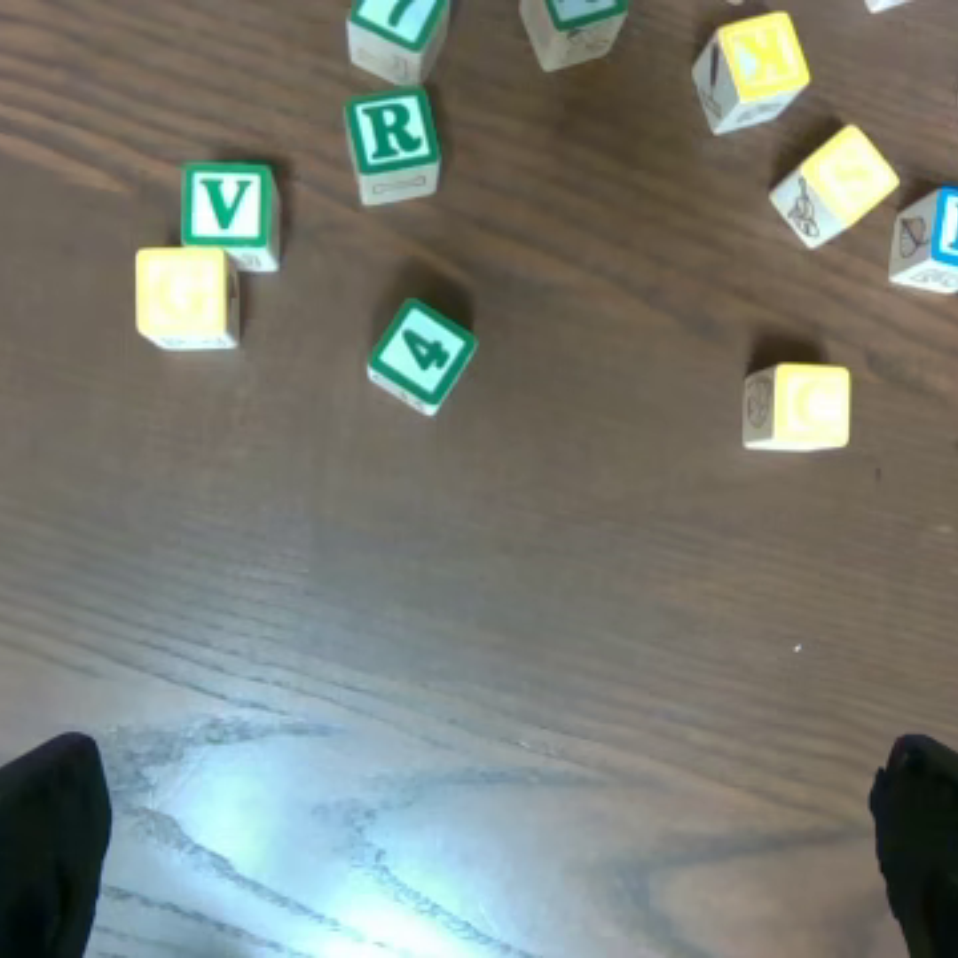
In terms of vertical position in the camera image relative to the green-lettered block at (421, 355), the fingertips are further down.
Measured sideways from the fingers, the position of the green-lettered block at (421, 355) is 2 centimeters left.
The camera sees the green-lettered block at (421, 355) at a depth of 31 centimeters.
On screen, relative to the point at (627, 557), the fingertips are lower.
